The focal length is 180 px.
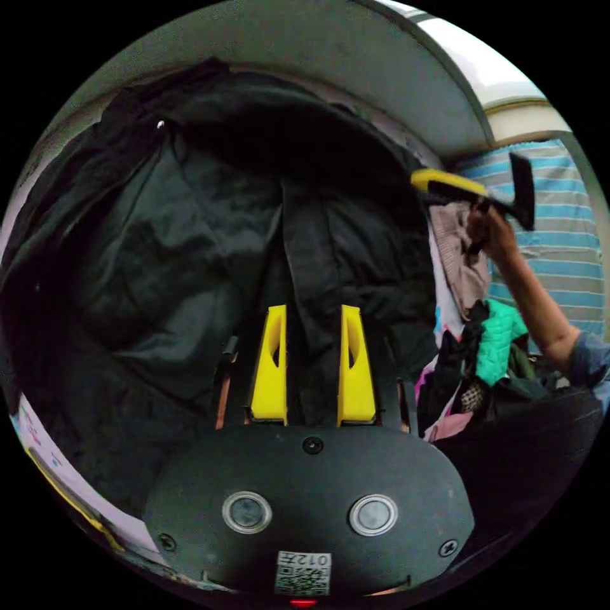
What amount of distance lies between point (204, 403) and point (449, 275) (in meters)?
0.534

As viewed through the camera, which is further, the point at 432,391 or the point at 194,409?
the point at 432,391

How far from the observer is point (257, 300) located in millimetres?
153

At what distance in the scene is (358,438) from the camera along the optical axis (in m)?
0.047

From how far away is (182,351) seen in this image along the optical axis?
12.0 centimetres

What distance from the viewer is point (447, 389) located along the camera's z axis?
29.7 centimetres

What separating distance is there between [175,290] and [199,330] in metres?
0.037

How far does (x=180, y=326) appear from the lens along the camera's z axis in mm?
120

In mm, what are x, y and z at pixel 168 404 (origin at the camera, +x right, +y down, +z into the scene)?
(-121, 82, 114)

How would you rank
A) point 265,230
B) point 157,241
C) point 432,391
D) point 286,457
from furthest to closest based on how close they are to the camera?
point 432,391 → point 265,230 → point 157,241 → point 286,457

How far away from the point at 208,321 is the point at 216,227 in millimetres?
82

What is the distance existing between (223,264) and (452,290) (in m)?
0.516

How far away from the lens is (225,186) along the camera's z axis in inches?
5.39

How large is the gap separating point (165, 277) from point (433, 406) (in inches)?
18.96

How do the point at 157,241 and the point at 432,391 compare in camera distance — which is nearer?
the point at 157,241

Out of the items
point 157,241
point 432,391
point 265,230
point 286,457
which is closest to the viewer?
point 286,457

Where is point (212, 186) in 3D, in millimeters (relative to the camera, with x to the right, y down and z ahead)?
(-90, -117, 131)

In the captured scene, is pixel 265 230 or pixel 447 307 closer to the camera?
pixel 265 230

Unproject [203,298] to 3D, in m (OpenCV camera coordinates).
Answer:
(-0.084, -0.010, 0.130)

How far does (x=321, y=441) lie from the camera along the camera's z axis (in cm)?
4.8

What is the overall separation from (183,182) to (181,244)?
0.068 metres

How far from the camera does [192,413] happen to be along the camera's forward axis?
0.405 feet

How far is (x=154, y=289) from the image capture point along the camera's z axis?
0.109m
